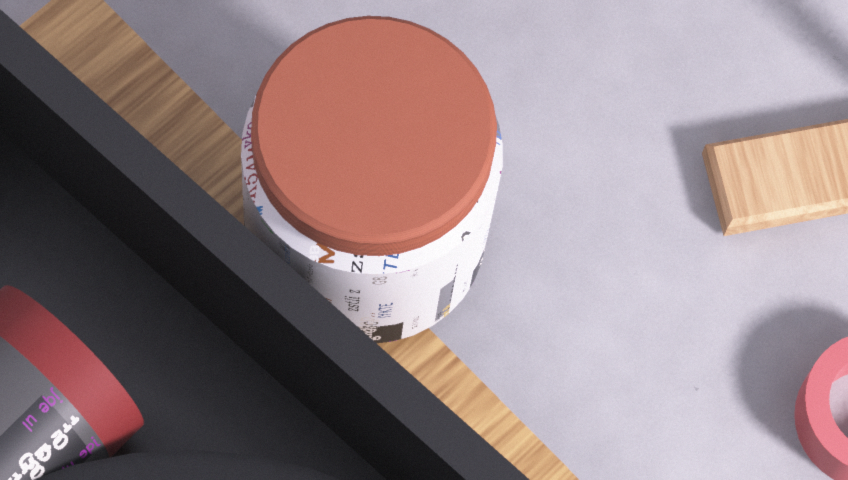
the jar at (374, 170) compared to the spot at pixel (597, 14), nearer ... the jar at (374, 170)
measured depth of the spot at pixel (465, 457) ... 753 millimetres
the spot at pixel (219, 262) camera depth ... 773 millimetres
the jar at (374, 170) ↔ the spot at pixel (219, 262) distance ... 55 millimetres
